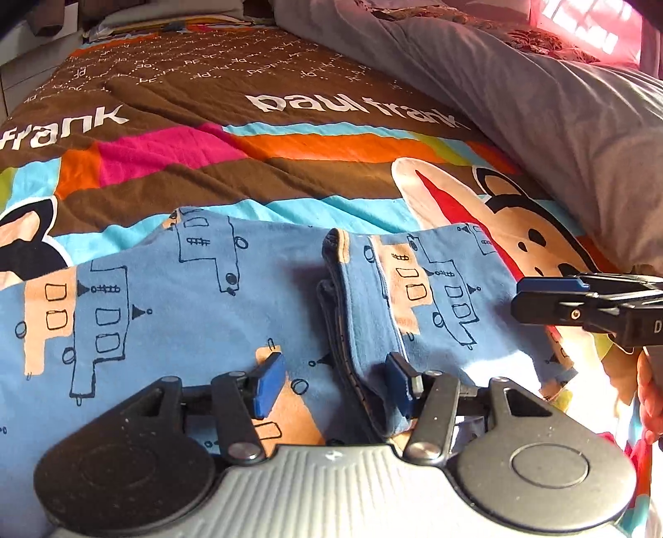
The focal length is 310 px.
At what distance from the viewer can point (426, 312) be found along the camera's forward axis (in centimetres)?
19.9

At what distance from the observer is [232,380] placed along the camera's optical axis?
3.84 inches

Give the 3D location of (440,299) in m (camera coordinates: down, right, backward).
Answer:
(0.009, 0.074, -0.208)

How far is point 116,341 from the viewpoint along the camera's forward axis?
13.1cm

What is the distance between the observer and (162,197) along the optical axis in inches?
8.31

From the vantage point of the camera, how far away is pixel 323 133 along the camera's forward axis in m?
0.333

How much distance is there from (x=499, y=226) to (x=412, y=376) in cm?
27.8

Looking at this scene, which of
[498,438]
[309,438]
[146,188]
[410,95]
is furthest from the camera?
[410,95]

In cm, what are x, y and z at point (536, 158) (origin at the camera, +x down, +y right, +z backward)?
(-22.0, 34.5, -40.9)

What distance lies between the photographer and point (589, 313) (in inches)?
6.21

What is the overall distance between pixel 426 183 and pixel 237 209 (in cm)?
21.2

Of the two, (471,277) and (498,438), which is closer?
(498,438)

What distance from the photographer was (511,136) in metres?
0.433

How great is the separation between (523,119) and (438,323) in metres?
0.438

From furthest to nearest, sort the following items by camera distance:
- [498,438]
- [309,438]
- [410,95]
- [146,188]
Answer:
[410,95] > [146,188] > [309,438] > [498,438]

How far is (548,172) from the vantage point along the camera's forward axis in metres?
0.402

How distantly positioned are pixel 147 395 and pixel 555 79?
59.7cm

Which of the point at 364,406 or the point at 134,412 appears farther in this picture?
the point at 364,406

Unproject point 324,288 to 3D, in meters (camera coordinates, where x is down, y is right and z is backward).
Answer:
(0.001, -0.006, -0.182)

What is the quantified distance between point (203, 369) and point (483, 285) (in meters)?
0.213

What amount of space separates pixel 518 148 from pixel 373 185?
0.351m

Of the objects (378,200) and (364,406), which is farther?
(378,200)

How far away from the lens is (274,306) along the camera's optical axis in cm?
17.4
